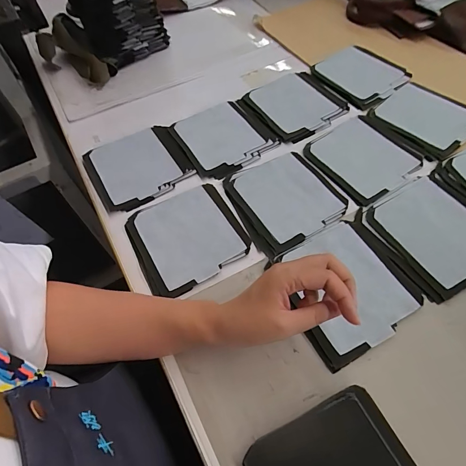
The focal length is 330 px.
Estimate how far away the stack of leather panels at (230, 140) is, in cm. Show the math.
Edge pixels: (194, 168), (263, 124)
Real span ≈ 13.1 cm
Apparent span = √((263 - 194)² + (168 - 124)²) = 82 px
Depth = focal length × real span / apparent span = 330 × 13.1 / 82 = 52.7 cm
